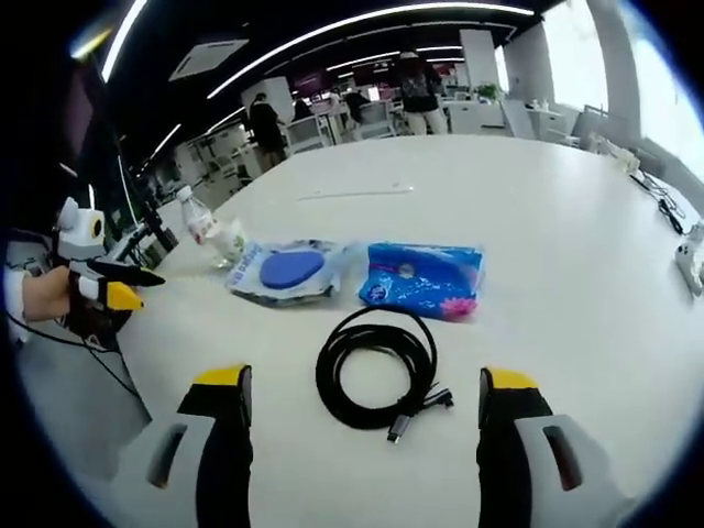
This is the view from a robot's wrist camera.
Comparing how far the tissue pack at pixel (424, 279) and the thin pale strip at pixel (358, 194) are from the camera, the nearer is the tissue pack.
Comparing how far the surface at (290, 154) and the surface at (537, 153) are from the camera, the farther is the surface at (290, 154).
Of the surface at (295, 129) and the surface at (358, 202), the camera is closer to the surface at (358, 202).
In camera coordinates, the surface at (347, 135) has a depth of 3524 millimetres.
